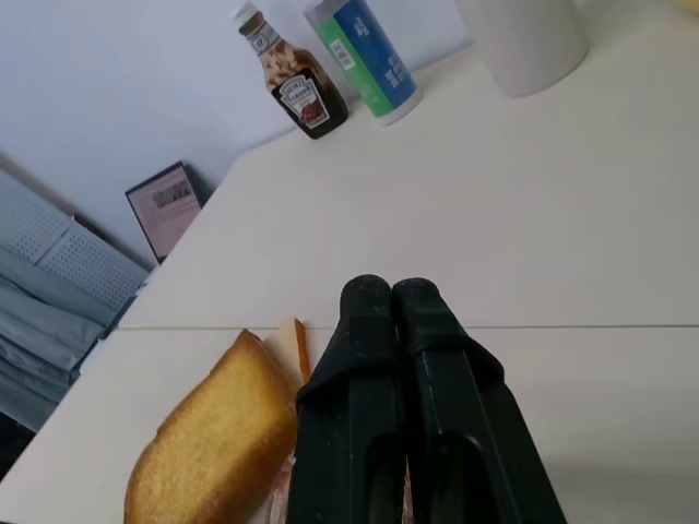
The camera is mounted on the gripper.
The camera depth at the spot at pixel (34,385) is 123 cm.
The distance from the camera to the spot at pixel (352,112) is 61 cm.
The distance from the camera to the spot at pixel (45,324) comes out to 124 cm.
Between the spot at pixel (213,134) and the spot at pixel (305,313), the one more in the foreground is the spot at pixel (305,313).
